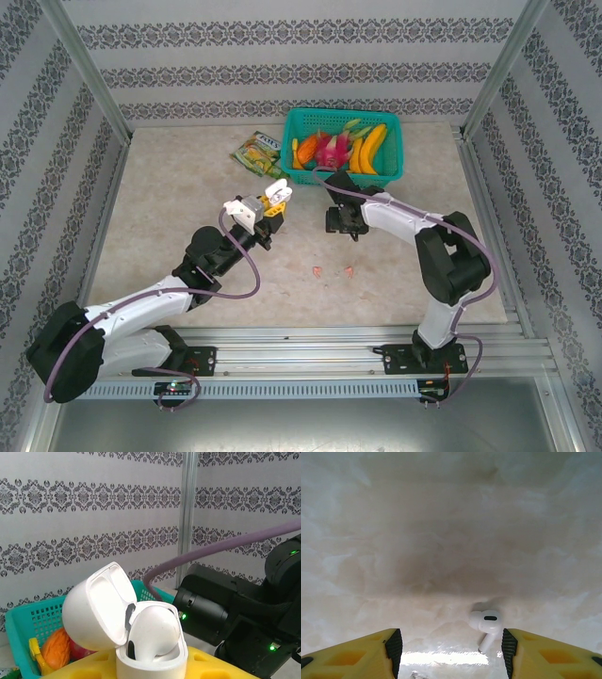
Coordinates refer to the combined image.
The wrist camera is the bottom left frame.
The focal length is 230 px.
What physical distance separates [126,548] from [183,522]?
0.265 metres

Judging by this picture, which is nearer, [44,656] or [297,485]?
[44,656]

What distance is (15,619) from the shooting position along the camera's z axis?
1.532 feet

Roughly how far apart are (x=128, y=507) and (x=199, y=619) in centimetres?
54.3

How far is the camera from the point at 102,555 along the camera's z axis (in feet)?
2.189

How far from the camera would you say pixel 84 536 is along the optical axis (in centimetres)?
61.5

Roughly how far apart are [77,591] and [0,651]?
58.6 centimetres

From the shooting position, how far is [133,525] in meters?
0.722

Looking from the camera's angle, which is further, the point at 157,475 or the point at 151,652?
the point at 157,475

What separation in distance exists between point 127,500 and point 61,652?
45.4 centimetres

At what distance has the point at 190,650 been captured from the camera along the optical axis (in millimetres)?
79

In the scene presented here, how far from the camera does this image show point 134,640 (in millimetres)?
64

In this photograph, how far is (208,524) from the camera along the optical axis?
2.657 ft

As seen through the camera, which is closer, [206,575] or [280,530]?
[280,530]

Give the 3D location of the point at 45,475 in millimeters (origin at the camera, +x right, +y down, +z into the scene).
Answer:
(-238, -202, 520)

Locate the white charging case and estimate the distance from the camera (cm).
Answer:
(150, 668), 5.7 cm

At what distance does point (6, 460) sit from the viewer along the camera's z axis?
0.464 metres

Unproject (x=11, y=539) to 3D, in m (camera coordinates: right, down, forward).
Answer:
(-0.307, -0.058, 0.497)
